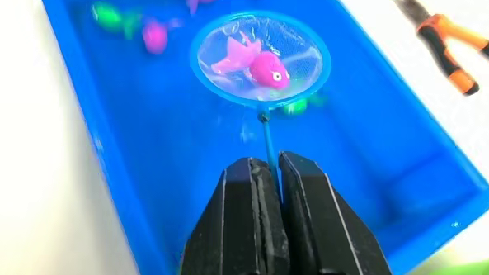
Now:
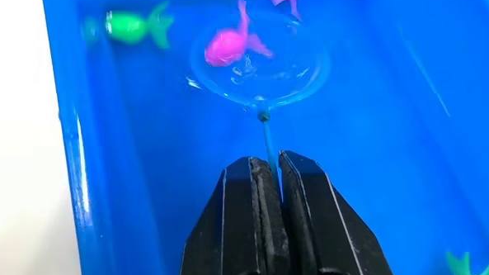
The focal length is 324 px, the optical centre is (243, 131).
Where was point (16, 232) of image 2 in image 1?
[51, 171]
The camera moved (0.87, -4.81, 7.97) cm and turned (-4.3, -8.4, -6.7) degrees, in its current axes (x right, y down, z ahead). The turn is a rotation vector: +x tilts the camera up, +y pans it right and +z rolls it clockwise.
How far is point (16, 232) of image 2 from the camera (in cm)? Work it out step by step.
Same point in image 1: (51, 171)
Lens distortion: small
Without the rotation = (51, 171) rotated by (4.3, 8.4, 6.7) degrees = (109, 126)
Parallax in y = 126 - 232 = -106 px
Pixels from centre = 126 - 131 = -5 px
Depth = (focal length * move down - pixels from centre * move ahead) / parallax = (324 * (-4.81) - (-5) * 7.97) / (-106) = (-1558.44 - (-39.85)) / (-106) = -1518.59 / (-106) = 14.3 cm
